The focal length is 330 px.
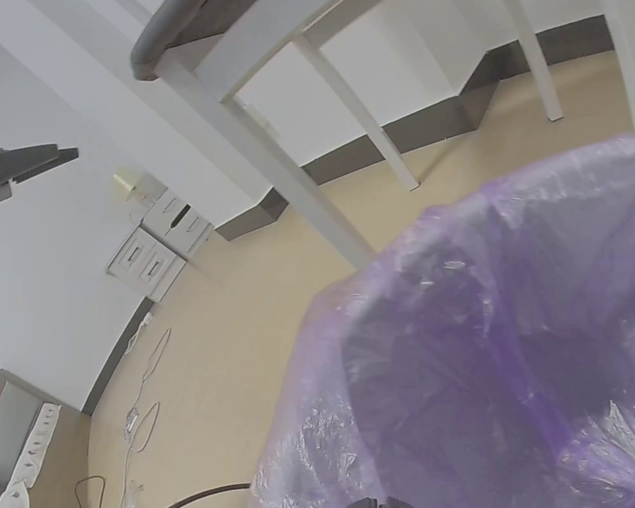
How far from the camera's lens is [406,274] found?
12.4 cm

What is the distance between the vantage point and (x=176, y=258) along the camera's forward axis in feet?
7.960

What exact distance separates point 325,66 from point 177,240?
211.5cm

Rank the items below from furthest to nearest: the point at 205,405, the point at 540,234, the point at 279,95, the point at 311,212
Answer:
1. the point at 279,95
2. the point at 205,405
3. the point at 311,212
4. the point at 540,234

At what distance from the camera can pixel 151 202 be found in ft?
8.247

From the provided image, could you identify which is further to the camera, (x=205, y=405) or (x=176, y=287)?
(x=176, y=287)

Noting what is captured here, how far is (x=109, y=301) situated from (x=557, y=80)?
9.271 feet

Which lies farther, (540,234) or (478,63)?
(478,63)

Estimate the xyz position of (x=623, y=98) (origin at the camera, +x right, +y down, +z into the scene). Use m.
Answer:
(0.536, -0.332, 0.435)

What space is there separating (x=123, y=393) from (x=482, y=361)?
1905 mm

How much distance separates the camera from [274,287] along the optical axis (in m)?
0.887

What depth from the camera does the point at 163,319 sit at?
71.50 inches

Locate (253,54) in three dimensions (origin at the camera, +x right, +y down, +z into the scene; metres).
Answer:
(-0.054, -0.161, 0.254)

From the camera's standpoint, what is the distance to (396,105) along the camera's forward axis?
2.572 ft

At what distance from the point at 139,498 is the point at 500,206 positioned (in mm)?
1072

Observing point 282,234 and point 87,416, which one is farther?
point 87,416

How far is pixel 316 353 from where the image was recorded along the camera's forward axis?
0.118m

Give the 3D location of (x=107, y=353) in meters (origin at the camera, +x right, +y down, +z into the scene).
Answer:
(-1.652, 0.671, 2.268)

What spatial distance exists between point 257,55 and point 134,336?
2510mm

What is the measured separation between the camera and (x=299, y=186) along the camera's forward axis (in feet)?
1.100

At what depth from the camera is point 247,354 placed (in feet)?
2.450

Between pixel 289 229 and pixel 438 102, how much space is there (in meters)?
0.605

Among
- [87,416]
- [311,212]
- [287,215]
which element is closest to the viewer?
[311,212]
